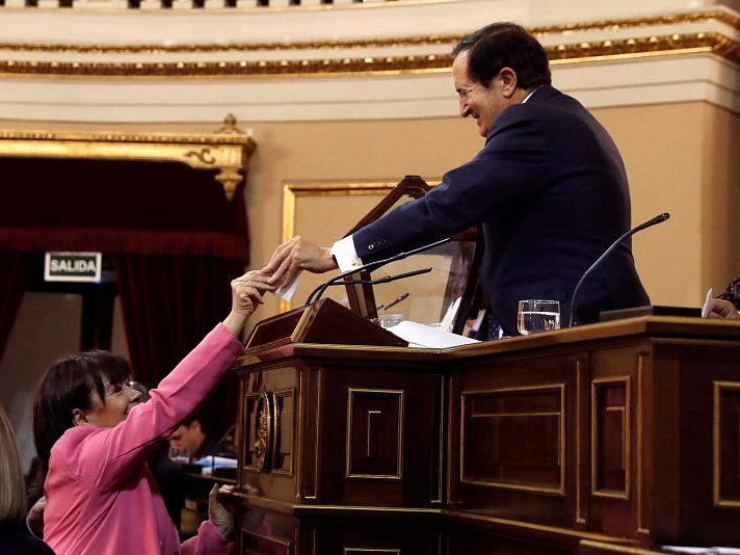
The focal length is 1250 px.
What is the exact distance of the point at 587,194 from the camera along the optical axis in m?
2.78

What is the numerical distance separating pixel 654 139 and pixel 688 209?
1.31ft

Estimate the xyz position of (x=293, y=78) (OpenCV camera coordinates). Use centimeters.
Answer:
(-44, -114, 714)

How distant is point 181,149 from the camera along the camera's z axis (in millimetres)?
7096

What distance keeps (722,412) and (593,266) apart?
1.61 feet

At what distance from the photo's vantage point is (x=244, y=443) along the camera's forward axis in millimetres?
3023

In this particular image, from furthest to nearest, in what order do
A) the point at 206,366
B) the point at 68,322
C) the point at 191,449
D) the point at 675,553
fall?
the point at 68,322 > the point at 191,449 > the point at 206,366 > the point at 675,553

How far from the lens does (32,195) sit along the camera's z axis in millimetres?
7176

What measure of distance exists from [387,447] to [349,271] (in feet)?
1.48

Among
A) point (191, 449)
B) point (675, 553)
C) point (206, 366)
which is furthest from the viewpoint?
point (191, 449)

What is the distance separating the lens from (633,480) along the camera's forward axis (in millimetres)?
1853

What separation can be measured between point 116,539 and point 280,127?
475cm

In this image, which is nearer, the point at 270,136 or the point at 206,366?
the point at 206,366

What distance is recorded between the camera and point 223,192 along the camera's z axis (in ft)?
23.4

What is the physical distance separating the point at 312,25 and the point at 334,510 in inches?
200

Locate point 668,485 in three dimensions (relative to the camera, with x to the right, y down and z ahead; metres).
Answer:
(0.43, 0.30, 1.80)

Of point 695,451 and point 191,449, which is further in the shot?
point 191,449

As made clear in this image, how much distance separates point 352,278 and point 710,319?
200 cm

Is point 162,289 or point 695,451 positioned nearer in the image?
point 695,451

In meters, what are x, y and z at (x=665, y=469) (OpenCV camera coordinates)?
(0.43, 0.28, 1.81)

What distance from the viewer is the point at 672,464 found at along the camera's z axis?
1.81 meters

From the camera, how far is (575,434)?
203 cm

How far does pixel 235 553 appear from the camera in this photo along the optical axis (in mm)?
3027
